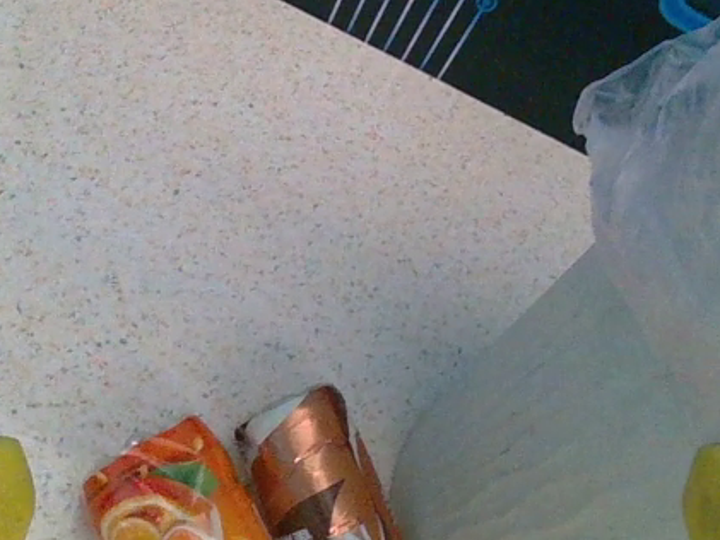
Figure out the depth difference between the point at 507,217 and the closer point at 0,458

44 cm.

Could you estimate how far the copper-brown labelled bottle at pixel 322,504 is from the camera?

30 cm.

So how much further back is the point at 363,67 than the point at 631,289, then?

37 cm.

